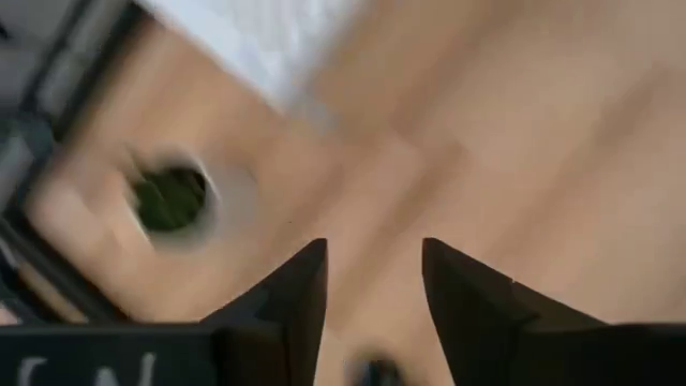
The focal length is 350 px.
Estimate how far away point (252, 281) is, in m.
0.33
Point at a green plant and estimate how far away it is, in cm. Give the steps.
Location: (172, 198)
Opposite edges: (135, 204), (205, 194)
Apparent span = sqrt((205 - 135)**2 + (204 - 194)**2) = 71 px
Actual span ~ 5.5 cm
Depth = focal length * actual span / apparent span = 350 * 5.5 / 71 = 27.1 cm
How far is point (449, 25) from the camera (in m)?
0.29
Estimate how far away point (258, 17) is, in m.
0.32
